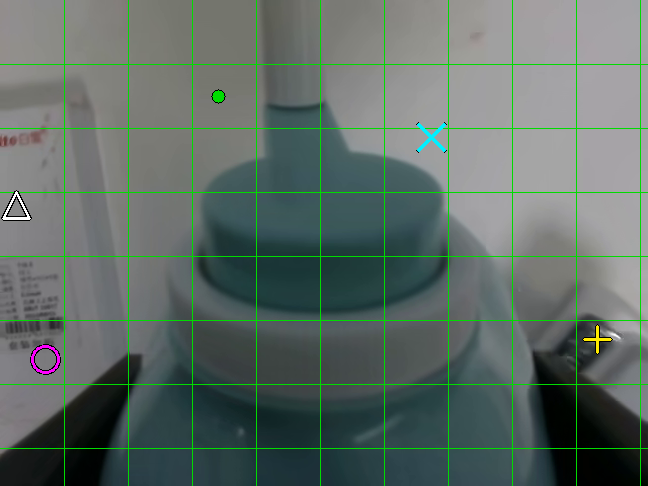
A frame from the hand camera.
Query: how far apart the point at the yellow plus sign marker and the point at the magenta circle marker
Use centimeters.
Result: 25.7 cm
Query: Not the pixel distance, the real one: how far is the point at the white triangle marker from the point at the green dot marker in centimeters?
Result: 10.7 cm
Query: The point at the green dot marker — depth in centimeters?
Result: 30.1 cm
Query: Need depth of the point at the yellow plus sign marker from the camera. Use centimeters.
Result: 28.4 cm
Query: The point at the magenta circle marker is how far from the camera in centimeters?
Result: 28.7 cm
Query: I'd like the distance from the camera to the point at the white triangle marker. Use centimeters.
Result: 28.6 cm
